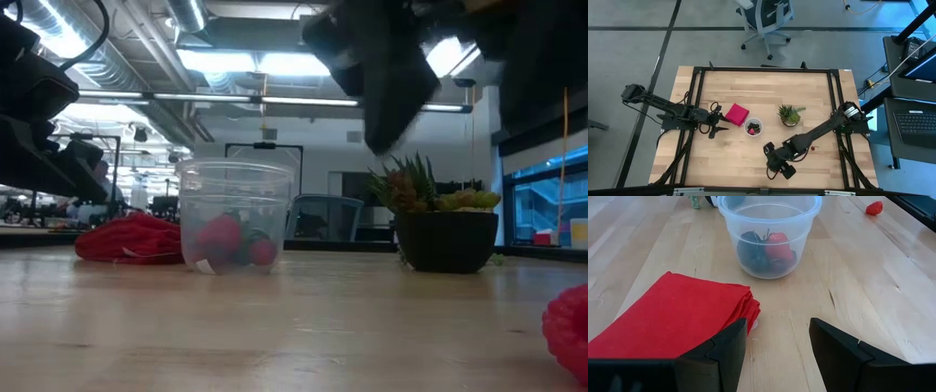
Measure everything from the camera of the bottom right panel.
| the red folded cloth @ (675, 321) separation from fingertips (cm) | 9.1 |
